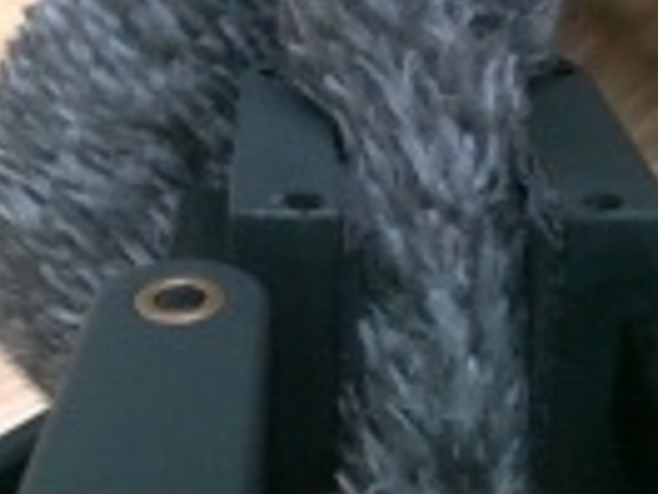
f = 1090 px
The cloth located at x=456, y=7 sits 9.3 cm from the camera.
The camera depth at the surface at x=162, y=296 is 7.8 cm.
The surface at x=426, y=217 has a depth from the camera of 8.8 cm.
From the lens, the surface at x=256, y=152 is about 9.0 cm away.
The estimated distance from the surface at x=600, y=147 to the cloth located at x=456, y=7 is 1.7 cm.
In this image, the depth of the surface at x=600, y=147 is roughly 9.1 cm.
The estimated depth of the surface at x=550, y=411 from the camera is 8.4 cm.
Seen from the camera, of the surface at x=171, y=162 and the surface at x=441, y=152 the further one is the surface at x=171, y=162.
